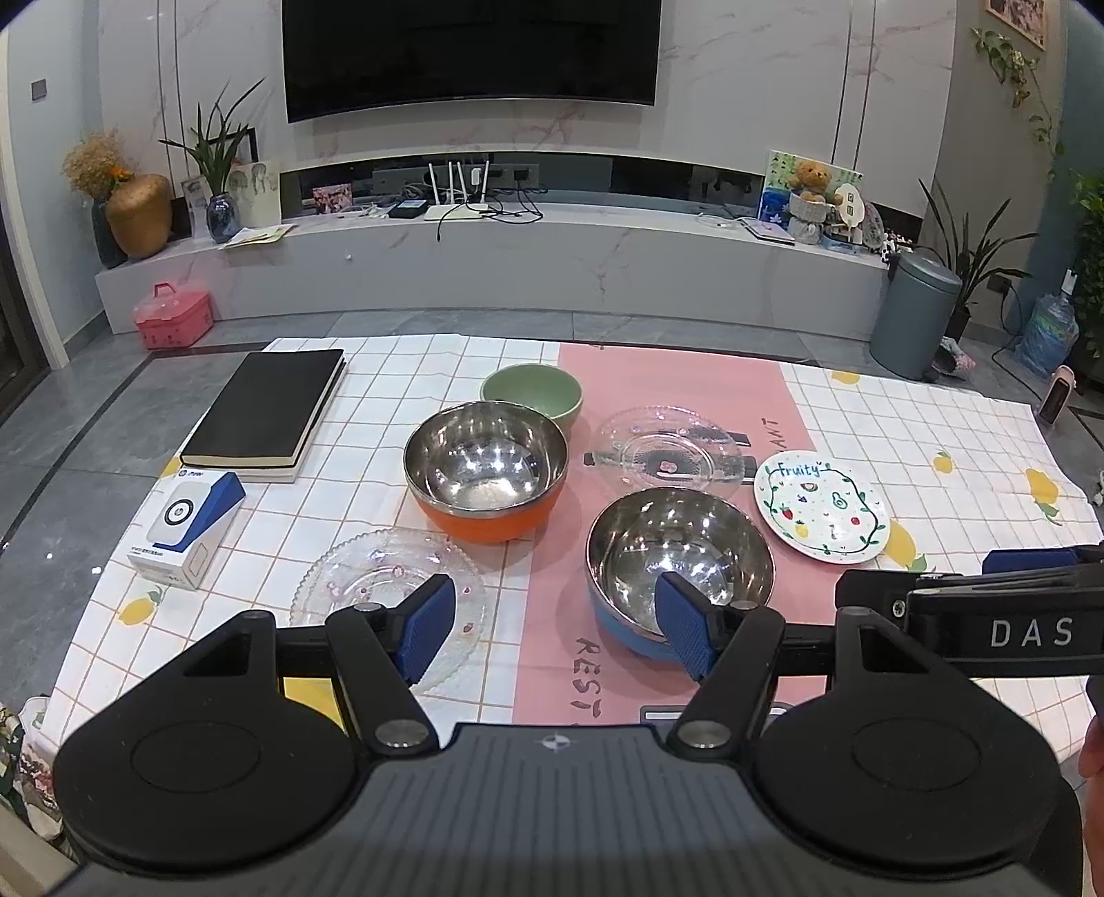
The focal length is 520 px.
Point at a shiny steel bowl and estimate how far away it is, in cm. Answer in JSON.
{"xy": [691, 534], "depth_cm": 36.0}
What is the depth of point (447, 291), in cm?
157.3
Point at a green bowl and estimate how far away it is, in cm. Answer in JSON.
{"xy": [550, 390], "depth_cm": 51.3}
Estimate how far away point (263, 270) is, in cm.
149.3
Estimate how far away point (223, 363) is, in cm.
139.1
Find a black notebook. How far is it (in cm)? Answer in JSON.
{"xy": [259, 421], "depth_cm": 47.9}
